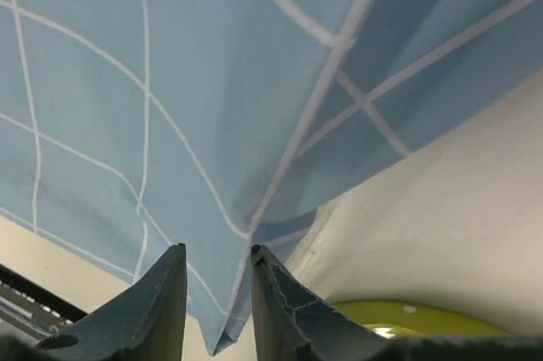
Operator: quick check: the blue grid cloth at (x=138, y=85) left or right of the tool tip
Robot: The answer is left.
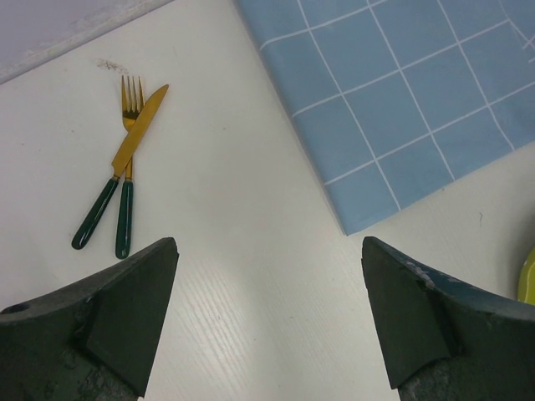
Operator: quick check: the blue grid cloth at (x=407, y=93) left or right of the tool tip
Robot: The answer is right.
